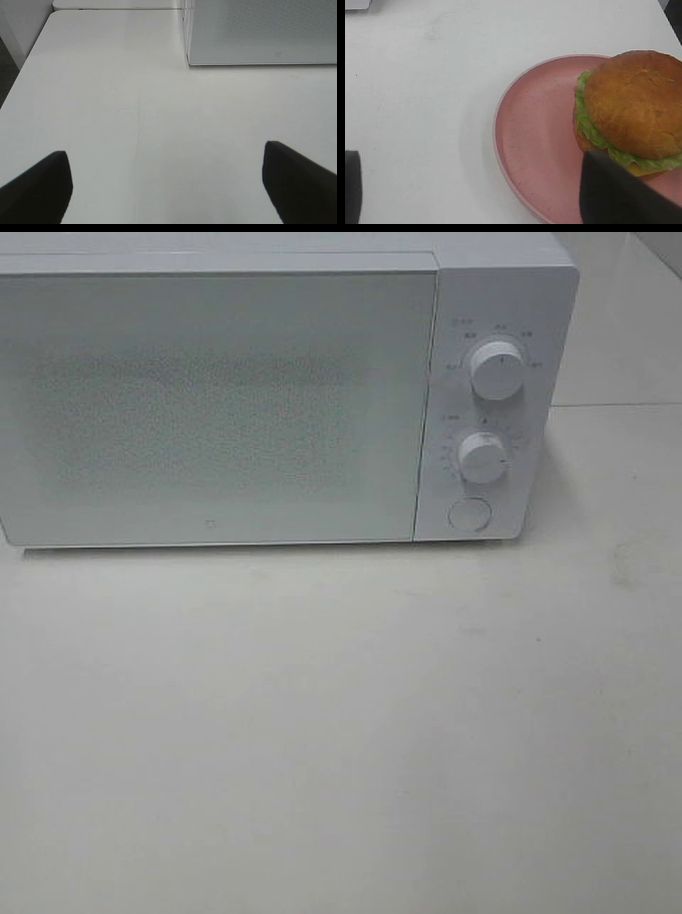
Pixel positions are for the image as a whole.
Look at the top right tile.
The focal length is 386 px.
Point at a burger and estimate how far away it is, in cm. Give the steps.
Location: (644, 109)
Opposite edges: (641, 50), (641, 175)
Size in pixels = 175 - 50 = 125 px
Actual size ≈ 10.9 cm
Depth = focal length · actual size / size in pixels = 386 · 10.9 / 125 = 33.7 cm
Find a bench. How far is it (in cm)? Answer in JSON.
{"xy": [379, 100], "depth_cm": 43.1}
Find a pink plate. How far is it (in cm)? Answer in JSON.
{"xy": [535, 129], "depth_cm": 40.0}
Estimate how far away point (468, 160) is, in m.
0.380
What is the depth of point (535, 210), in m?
0.331
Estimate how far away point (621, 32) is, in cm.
49.2
